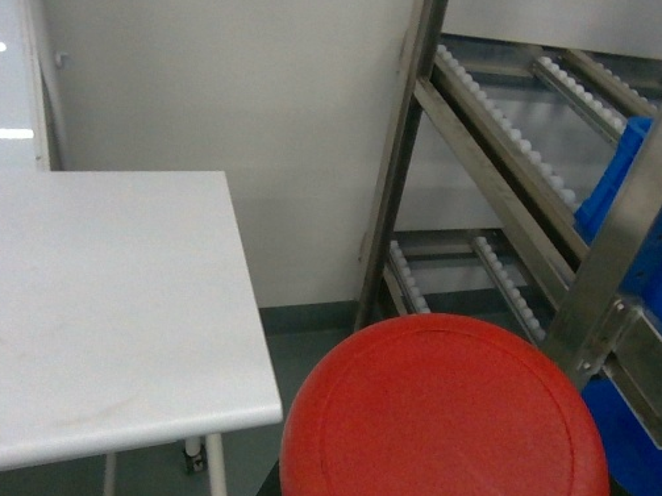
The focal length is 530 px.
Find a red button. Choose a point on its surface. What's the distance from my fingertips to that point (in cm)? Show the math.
Where the fingertips would meet: pixel (418, 391), depth ~ 10.0 cm
Red button: pixel (446, 446), depth ~ 6.1 cm
Ahead = object depth - fingertip depth = 6.1 - 10.0 = -3.9 cm
Right of the fingertips ~ 0.0 cm
Down from the fingertips ~ -0.2 cm
Total distance = sqrt(ahead**2 + right**2 + down**2) = sqrt((-3.9)**2 + 0.0**2 + (-0.2)**2) = 3.9 cm
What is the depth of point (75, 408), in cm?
47.6
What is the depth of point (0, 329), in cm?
53.3
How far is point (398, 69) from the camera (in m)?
1.213
